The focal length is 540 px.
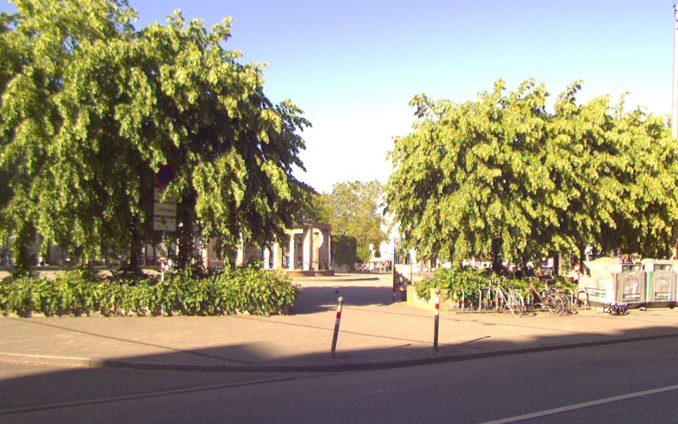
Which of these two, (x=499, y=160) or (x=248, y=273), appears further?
(x=499, y=160)

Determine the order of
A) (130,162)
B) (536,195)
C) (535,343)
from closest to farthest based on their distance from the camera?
1. (535,343)
2. (130,162)
3. (536,195)

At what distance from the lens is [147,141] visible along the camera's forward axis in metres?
12.6

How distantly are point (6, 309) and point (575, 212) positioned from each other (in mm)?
16192

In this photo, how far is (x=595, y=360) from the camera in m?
8.08

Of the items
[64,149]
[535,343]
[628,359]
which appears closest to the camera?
[628,359]

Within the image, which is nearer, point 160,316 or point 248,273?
point 160,316

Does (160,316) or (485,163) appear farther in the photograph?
(485,163)

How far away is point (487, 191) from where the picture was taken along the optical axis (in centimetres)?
1600

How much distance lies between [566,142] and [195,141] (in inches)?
448

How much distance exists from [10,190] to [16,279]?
6.72ft

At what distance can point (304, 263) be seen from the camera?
35049mm

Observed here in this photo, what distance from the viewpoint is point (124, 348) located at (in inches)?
346

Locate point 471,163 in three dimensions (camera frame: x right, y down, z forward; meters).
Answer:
(3.89, -1.35, 15.71)

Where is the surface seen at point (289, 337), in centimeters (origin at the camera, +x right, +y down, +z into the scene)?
(-93, 230, 1017)

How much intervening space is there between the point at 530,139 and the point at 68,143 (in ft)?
41.3

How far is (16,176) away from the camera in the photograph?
12.6 meters

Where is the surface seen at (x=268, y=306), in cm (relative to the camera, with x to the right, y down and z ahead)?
(-186, 239, 1411)

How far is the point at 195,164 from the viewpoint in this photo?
42.5 ft

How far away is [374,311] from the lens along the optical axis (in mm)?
14554

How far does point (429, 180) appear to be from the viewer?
1701 cm

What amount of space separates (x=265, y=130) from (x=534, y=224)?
8887 mm

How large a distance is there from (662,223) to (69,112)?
59.2 ft
